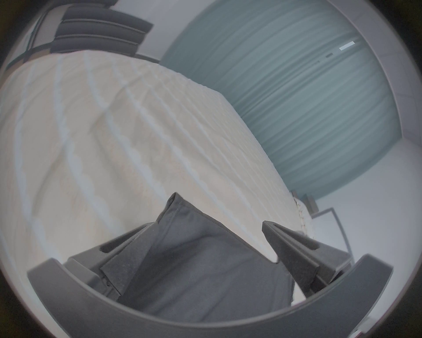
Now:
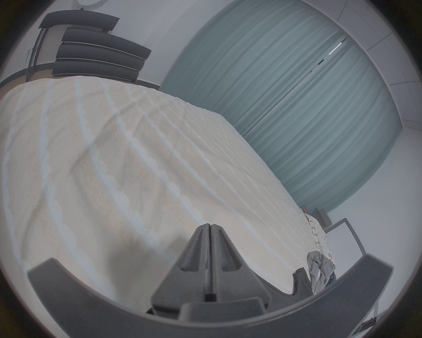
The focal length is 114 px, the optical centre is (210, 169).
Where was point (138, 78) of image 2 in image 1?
[137, 52]
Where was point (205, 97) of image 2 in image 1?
[206, 74]
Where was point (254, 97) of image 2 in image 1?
[256, 79]
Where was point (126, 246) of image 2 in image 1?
[138, 191]
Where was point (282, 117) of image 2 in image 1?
[282, 102]
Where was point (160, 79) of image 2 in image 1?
[161, 54]
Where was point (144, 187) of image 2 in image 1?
[153, 147]
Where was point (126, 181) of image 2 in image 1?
[137, 141]
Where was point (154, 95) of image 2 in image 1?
[158, 70]
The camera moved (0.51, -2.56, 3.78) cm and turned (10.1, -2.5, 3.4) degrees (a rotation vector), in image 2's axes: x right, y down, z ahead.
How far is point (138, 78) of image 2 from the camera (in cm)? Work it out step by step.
In image 1: (137, 52)
Lens distortion: too large to triangulate
Depth by eye ≈ 131.6 cm
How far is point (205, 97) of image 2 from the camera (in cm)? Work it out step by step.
In image 1: (206, 74)
Lens distortion: too large to triangulate
Depth by eye ≈ 138.4 cm
